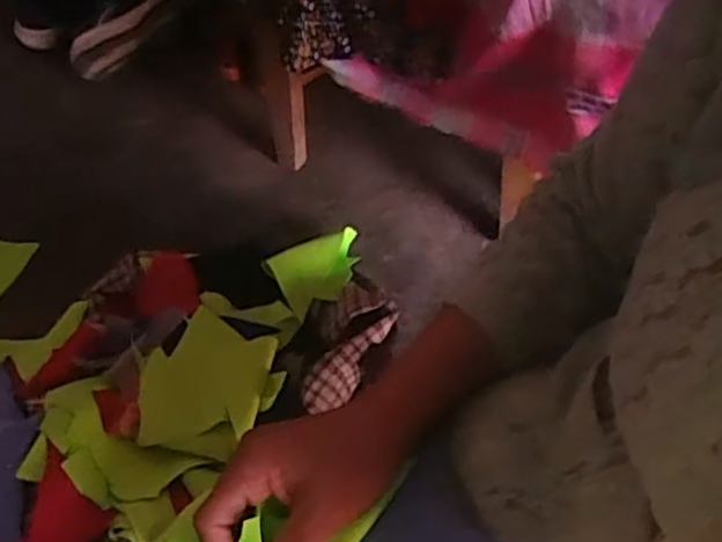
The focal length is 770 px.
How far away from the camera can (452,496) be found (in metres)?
0.403

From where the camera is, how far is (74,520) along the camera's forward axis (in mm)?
778

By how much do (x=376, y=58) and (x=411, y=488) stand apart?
1.939ft

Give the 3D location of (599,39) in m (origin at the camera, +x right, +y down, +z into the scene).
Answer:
(0.190, -0.184, 0.622)

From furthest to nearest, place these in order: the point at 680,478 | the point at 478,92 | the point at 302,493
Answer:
the point at 478,92 > the point at 302,493 > the point at 680,478

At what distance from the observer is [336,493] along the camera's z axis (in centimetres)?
39.3

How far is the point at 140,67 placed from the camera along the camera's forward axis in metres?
1.429

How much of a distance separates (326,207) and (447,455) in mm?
779

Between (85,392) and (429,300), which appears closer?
(85,392)

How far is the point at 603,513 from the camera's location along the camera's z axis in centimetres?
33.9

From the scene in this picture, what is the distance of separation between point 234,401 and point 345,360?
0.130 metres

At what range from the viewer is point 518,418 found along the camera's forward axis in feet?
1.378

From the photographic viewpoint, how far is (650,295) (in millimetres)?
314

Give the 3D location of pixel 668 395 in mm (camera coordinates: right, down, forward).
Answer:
(114, 46, 293)

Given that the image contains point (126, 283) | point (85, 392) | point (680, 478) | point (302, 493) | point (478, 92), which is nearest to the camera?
point (680, 478)

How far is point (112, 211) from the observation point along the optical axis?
1219 millimetres

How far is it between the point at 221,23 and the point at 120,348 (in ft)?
2.288

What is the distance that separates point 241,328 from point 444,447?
1.724 feet

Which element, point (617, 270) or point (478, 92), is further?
point (478, 92)

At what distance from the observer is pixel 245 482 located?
0.380 meters

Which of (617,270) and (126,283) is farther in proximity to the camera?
(126,283)

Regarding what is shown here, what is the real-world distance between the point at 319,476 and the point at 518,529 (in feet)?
0.334

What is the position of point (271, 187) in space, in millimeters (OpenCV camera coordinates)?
(-139, -130, 1181)
